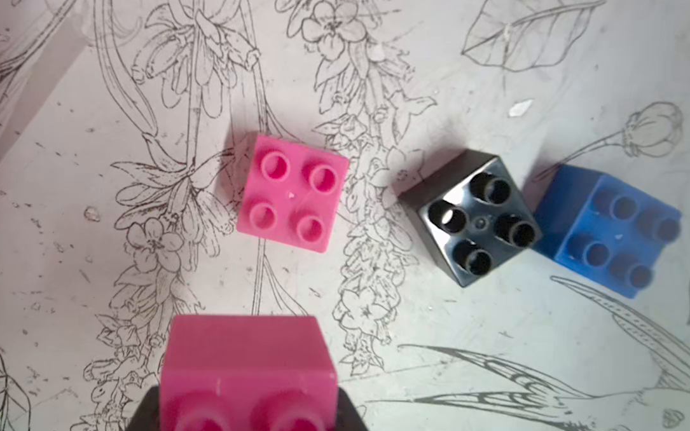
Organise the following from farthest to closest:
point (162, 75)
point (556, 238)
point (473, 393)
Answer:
point (473, 393) → point (556, 238) → point (162, 75)

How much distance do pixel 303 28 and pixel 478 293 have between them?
4.61 inches

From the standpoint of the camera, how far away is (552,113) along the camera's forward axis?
0.576 feet

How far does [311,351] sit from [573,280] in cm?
14.0

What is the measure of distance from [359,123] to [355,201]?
2.8 centimetres

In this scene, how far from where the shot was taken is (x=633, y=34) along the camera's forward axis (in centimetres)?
17.5

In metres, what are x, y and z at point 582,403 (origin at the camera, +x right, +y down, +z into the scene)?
(0.091, 0.069, 0.207)

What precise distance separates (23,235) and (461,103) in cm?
17.3

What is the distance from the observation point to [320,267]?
0.564 feet

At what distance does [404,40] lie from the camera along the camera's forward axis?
158 millimetres

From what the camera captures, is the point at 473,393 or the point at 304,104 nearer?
the point at 304,104

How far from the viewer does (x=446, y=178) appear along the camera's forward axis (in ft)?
0.529

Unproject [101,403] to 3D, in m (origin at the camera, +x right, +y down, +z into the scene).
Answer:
(-0.101, 0.073, 0.167)

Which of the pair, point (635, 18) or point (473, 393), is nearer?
point (635, 18)

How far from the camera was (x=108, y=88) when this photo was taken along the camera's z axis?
0.459 ft

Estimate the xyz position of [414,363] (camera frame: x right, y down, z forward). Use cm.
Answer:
(2.5, 5.5, 18.9)

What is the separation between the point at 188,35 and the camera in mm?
142

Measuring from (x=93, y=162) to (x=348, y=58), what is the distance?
10.2 cm

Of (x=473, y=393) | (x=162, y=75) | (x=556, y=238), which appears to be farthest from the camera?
(x=473, y=393)

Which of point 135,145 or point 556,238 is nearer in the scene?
point 135,145

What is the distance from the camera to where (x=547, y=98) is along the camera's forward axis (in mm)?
174

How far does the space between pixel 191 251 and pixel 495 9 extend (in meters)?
0.139

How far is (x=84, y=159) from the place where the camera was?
14.4 cm
